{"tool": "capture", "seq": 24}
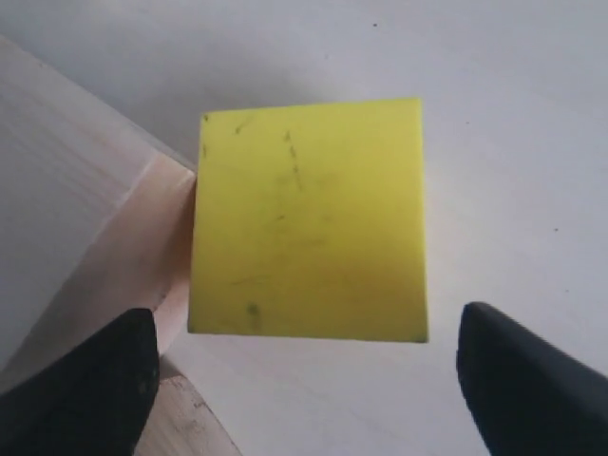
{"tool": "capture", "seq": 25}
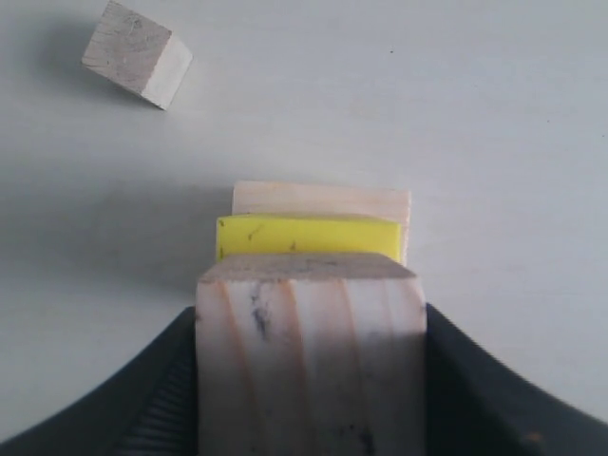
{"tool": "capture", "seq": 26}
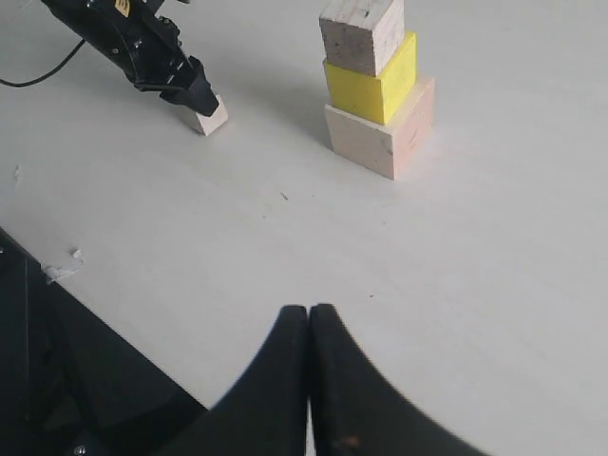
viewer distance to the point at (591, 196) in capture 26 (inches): 17.6
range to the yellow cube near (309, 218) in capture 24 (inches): 4.6
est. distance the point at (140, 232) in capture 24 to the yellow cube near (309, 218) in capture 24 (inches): 1.8
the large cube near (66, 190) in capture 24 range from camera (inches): 4.5
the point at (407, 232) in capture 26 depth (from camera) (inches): 18.4
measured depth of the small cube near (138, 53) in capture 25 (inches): 9.7
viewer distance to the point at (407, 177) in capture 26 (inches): 19.7
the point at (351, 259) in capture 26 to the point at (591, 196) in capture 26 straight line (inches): 9.2
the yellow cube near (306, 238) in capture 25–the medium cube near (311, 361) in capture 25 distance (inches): 2.3
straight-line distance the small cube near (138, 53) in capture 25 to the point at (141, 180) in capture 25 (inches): 3.2
